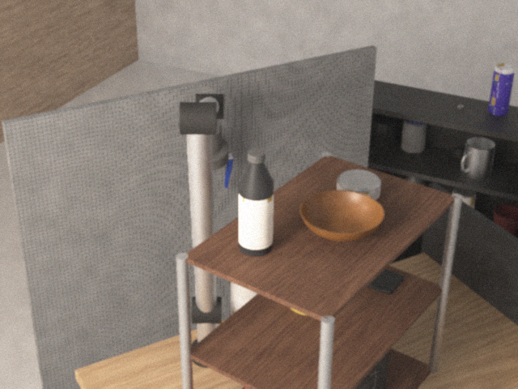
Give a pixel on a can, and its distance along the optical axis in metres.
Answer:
[359,182], 1.715 metres

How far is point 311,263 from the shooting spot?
1.536m

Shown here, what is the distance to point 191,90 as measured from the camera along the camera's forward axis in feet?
7.020

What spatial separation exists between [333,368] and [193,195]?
1.358 ft

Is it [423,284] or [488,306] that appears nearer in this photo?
[423,284]

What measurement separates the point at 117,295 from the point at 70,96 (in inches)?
120.75

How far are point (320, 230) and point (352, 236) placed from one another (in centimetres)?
5.7

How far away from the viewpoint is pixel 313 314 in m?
1.418

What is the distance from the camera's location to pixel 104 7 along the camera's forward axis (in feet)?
17.301

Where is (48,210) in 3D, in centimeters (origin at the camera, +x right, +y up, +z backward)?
(-49.7, -3.7, -209.1)

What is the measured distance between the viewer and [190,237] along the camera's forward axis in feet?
7.679

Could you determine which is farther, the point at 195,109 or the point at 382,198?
the point at 382,198

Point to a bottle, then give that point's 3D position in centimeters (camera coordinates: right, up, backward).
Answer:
(256, 207), at (-0.5, -2.1, -150.3)

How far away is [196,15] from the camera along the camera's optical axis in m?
5.409

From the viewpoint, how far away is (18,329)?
132.24 inches

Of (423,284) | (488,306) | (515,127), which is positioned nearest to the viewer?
(423,284)

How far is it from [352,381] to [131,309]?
2.978 ft

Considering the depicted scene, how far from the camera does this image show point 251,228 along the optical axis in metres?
1.525

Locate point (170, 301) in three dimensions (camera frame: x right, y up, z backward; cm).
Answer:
(-24.1, -29.1, -240.6)
